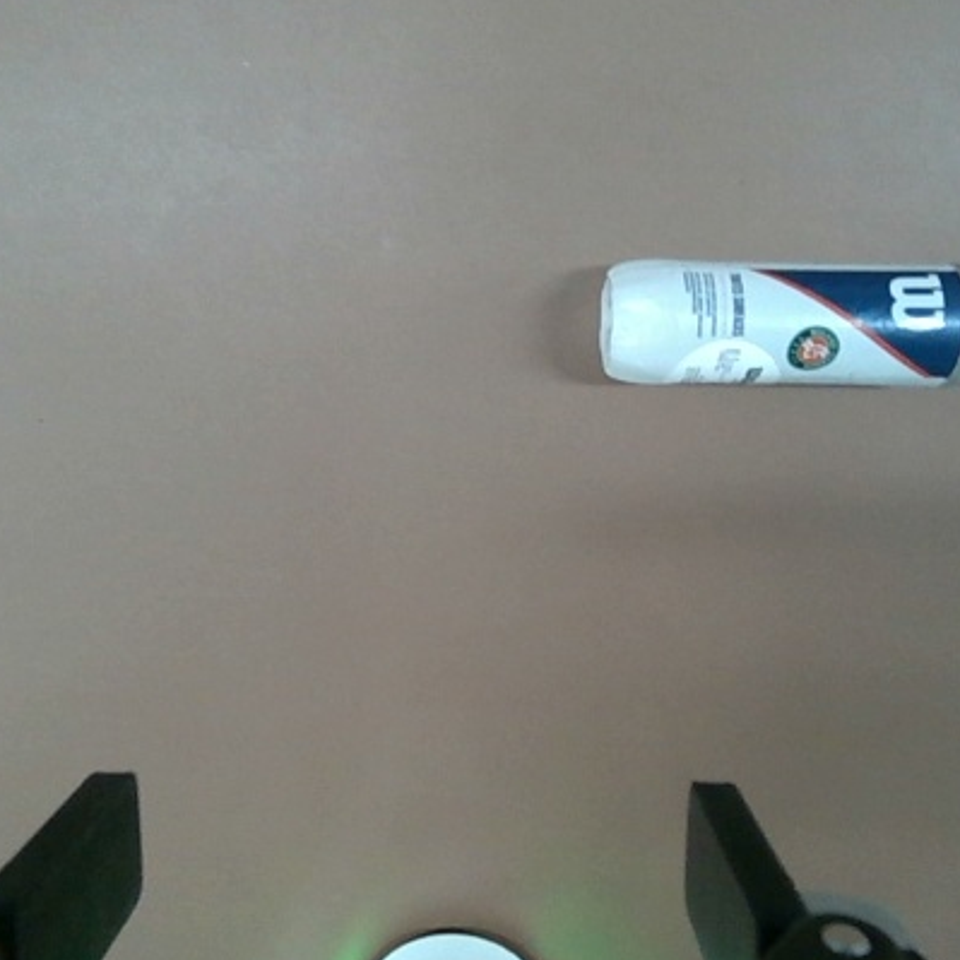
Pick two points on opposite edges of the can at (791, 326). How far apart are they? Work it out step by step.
Physical span: about 6.9 cm
Endpoints: (791, 265), (791, 383)
Span in the image = 383 - 265 = 118 px
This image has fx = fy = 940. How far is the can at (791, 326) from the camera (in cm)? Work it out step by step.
Depth = focal length * physical span / span in the image = 940 * 6.9 / 118 = 55.0 cm
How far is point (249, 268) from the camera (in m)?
0.61
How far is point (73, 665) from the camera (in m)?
0.68
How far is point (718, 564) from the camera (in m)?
0.65
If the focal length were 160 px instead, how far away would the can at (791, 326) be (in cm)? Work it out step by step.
Depth = focal length * physical span / span in the image = 160 * 6.9 / 118 = 9.4 cm
